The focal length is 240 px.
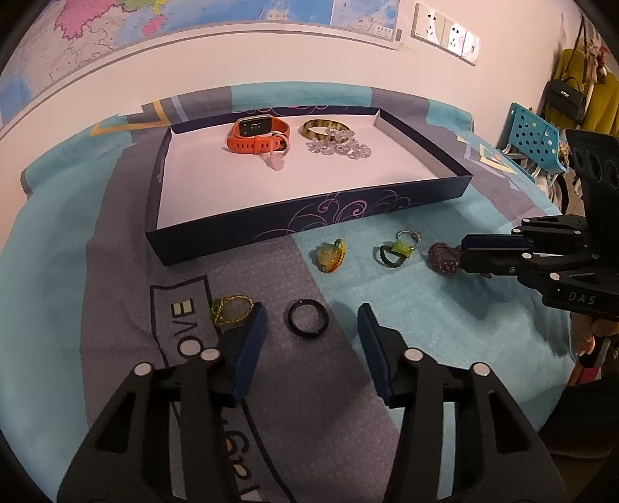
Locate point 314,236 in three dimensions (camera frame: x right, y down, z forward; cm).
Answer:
(0.2, -0.9, 16.5)

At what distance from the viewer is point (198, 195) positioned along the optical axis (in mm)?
178

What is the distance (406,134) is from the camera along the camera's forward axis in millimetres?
275

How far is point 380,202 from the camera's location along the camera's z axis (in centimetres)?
17.5

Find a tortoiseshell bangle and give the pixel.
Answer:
(324, 123)

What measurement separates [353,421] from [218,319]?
0.088 metres

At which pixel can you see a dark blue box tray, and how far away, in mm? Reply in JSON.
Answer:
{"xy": [271, 228], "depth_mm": 150}

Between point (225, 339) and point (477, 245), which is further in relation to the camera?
point (477, 245)

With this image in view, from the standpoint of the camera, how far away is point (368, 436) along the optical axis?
8.7 cm

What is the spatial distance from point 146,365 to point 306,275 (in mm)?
103

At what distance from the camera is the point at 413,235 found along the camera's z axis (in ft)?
0.581

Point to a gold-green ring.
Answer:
[229, 310]

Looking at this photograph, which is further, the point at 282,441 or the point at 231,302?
the point at 231,302

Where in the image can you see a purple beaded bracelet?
[443, 257]

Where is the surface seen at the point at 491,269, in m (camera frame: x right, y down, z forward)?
(0.119, 0.013, 0.124)

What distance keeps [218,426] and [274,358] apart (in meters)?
0.062

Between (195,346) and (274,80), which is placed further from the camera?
(274,80)

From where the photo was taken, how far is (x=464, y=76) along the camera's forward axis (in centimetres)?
39.0

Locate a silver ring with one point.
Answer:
[408,235]

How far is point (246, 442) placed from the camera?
79mm

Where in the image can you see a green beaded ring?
[393, 254]

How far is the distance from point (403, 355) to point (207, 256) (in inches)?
4.97

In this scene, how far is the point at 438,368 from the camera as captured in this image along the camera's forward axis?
0.064 metres
